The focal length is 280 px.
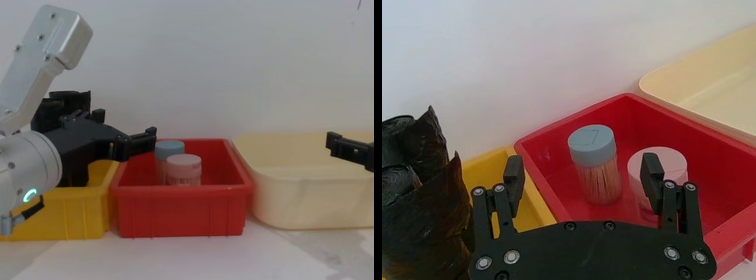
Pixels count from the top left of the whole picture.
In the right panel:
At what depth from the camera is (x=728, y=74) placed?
0.478 meters

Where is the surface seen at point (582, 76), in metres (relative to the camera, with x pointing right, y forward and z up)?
(0.018, 0.379, 0.087)

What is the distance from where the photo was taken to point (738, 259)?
0.221 metres

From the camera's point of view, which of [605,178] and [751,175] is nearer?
[751,175]

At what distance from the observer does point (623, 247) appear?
104 millimetres

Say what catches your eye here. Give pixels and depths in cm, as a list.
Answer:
- garbage bag [409,241]: 15.2 cm

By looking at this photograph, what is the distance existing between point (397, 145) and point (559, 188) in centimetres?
19.5

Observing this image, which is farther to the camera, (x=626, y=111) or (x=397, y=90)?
(x=626, y=111)

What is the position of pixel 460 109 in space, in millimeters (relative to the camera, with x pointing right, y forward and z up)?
(-128, 328, 36)

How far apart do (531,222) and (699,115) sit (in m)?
0.224

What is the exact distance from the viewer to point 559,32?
1.122ft

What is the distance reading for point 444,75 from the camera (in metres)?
0.306

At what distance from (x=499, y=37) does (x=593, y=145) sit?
16.3 centimetres

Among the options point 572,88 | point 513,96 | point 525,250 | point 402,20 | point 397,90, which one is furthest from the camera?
point 572,88

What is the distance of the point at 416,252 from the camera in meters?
0.157

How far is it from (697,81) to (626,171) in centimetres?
22.1

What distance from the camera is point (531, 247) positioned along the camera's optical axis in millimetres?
106

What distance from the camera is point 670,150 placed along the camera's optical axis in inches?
9.64
